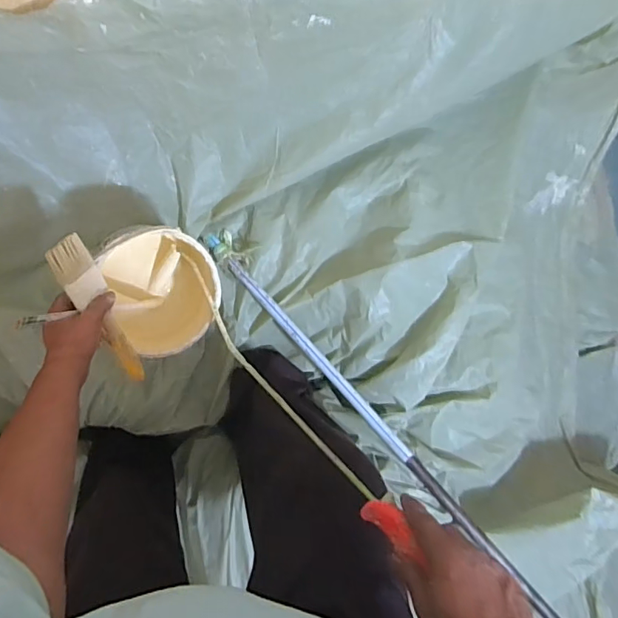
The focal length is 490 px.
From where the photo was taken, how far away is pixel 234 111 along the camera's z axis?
709 mm

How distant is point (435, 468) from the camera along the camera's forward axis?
822 mm

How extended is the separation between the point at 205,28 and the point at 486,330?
63.2cm

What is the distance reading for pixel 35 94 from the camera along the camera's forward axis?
0.586 metres

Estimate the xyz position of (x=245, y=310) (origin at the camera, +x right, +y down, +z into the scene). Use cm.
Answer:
(-11.1, 0.0, 83.1)

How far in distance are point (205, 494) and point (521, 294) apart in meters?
0.669

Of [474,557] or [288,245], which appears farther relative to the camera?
[288,245]

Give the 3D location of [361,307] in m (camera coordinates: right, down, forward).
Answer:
(0.078, -0.007, 0.802)

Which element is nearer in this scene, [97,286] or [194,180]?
[97,286]

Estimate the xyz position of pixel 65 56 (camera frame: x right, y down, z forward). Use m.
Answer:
(-0.310, -0.323, 0.551)

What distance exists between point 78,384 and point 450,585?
382 mm

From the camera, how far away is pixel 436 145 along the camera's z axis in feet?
2.896

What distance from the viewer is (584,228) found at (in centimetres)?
124.3

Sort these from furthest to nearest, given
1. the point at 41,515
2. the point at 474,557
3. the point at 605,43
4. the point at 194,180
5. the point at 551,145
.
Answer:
the point at 551,145, the point at 605,43, the point at 194,180, the point at 474,557, the point at 41,515

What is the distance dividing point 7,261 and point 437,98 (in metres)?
0.700

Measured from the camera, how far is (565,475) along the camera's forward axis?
3.848 feet

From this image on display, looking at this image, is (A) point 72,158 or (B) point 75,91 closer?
(B) point 75,91

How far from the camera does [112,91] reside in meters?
0.621

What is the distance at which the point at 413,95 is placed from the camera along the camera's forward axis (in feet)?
2.362

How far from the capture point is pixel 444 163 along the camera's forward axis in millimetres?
883

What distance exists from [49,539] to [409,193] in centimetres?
70.1

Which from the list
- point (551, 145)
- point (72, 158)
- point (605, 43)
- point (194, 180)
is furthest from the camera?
point (551, 145)

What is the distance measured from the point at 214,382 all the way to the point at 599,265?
959 millimetres
